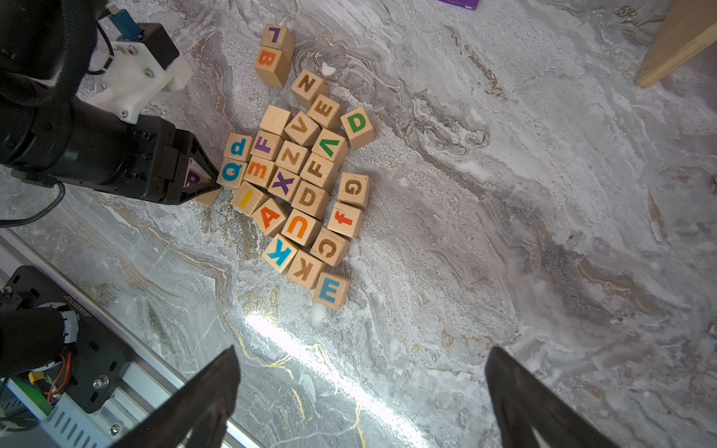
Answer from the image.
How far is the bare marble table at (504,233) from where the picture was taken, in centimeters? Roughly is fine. Its depth is about 28cm.
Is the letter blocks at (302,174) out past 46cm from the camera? No.
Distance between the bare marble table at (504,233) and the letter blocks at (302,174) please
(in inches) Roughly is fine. Around 9in.
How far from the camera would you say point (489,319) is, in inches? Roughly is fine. Looks like 10in.
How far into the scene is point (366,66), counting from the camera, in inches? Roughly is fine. 13in or so.
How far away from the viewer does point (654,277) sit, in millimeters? It's roughly 254mm from the lens.
